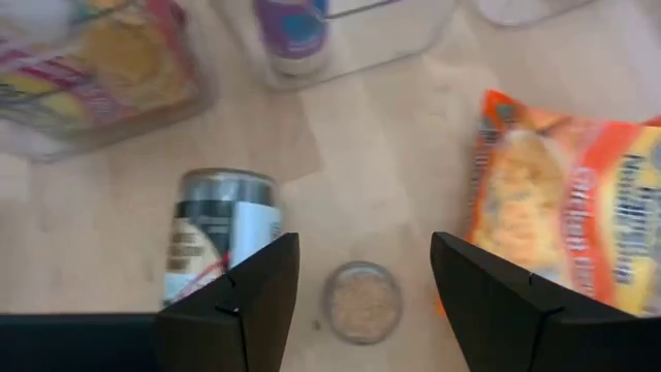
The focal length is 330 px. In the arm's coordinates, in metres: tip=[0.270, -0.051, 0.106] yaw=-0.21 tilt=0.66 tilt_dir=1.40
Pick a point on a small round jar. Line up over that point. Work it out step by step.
Small round jar: pixel (362, 301)
Going straight down, the gripper lands at: (354, 266)
Error right in the picture ≈ 0.004 m
Error up in the picture ≈ -0.021 m
Picture right, in the arm's axes = (cos(yaw), sin(yaw)) = (cos(-0.21), sin(-0.21)) = (0.978, -0.208)
Picture up, in the arm's axes = (-sin(yaw), cos(yaw)) = (0.208, 0.978)
Move = error right × picture right + error up × picture up = 0.004 × (0.978, -0.208) + (-0.021) × (0.208, 0.978) = (0.000, -0.021) m
Goal = tip + move = (0.270, -0.051) + (0.000, -0.021) = (0.270, -0.072) m
Distance to move = √(0.000² + (-0.021)²) = 0.021 m
Lined up before the move (within 0.02 m)? 0.021 ≥ 0.02, so no
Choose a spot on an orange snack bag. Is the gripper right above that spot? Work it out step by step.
Orange snack bag: pixel (568, 208)
Going straight down, the gripper lands at: (354, 266)
Error right in the picture ≈ 0.112 m
Error up in the picture ≈ 0.027 m
Picture right, in the arm's axes = (cos(yaw), sin(yaw)) = (cos(-0.21), sin(-0.21)) = (0.978, -0.208)
Picture up, in the arm's axes = (-sin(yaw), cos(yaw)) = (0.208, 0.978)
Move = error right × picture right + error up × picture up = 0.112 × (0.978, -0.208) + 0.027 × (0.208, 0.978) = (0.115, 0.003) m
Goal = tip + move = (0.270, -0.051) + (0.115, 0.003) = (0.385, -0.048) m
Distance to move = √(0.115² + 0.003²) = 0.115 m
Lined up (within 0.02 m)? 0.115 ≥ 0.02, so no
